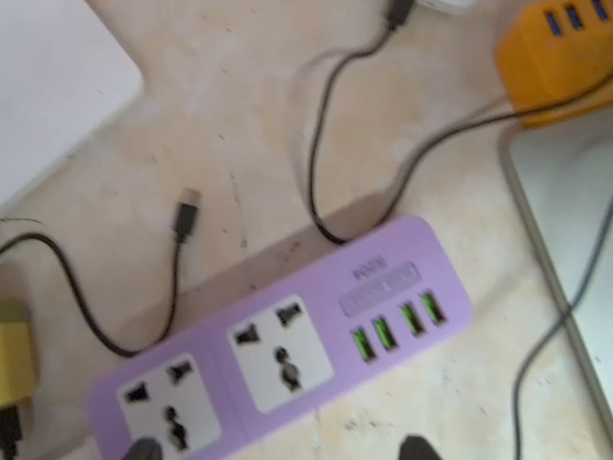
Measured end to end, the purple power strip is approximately 156 millimeters.
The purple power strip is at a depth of 188 millimeters.
